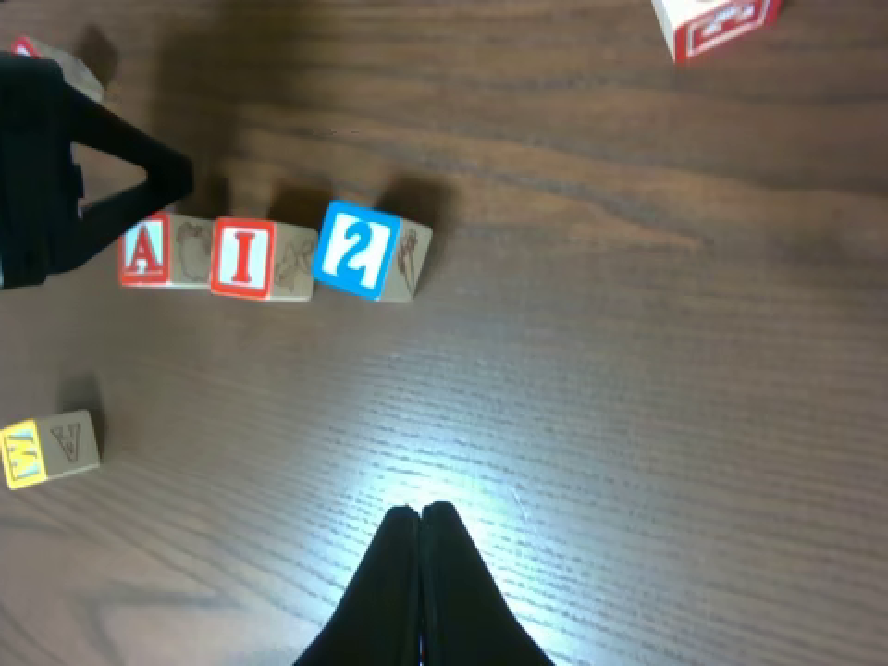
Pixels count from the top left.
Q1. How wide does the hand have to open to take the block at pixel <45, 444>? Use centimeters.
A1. 2.9 cm

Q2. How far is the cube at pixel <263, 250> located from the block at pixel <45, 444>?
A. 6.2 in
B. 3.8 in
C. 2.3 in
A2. A.

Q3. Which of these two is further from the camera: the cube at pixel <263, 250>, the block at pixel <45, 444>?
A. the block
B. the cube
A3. A.

